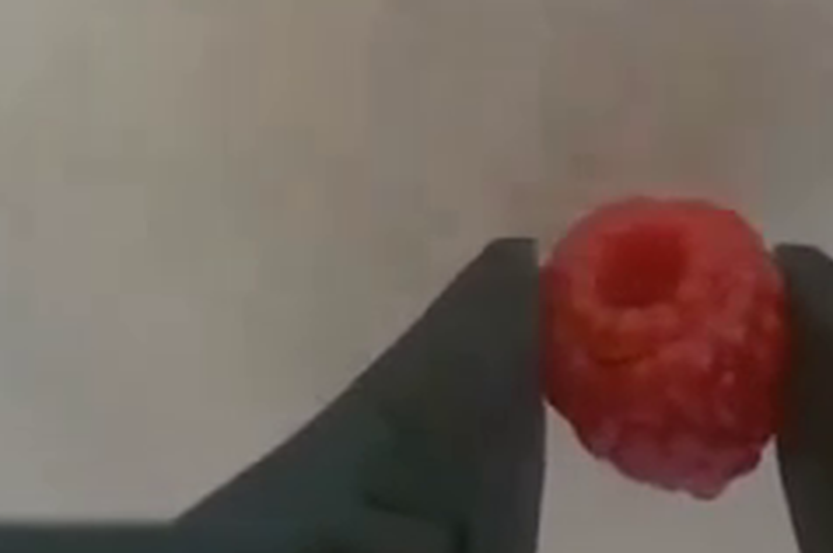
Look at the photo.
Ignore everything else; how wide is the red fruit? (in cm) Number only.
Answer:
1.9
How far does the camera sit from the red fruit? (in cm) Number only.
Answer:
9.0
